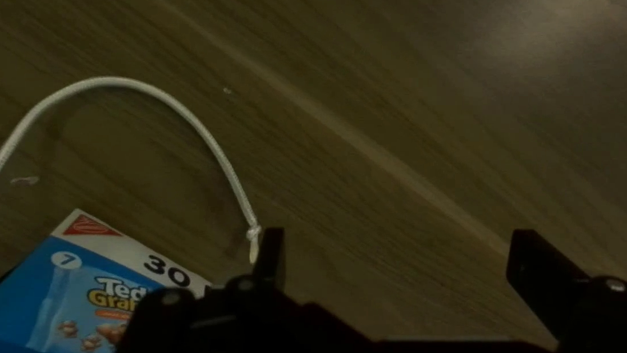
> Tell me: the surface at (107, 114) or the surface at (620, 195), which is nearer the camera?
surface at (107, 114)
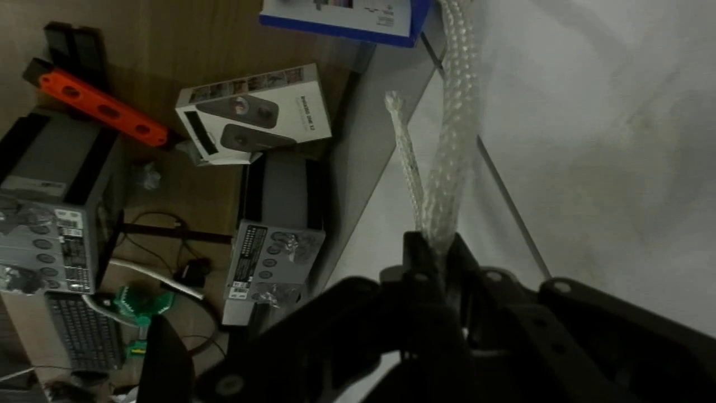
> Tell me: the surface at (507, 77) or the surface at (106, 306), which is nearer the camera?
surface at (507, 77)
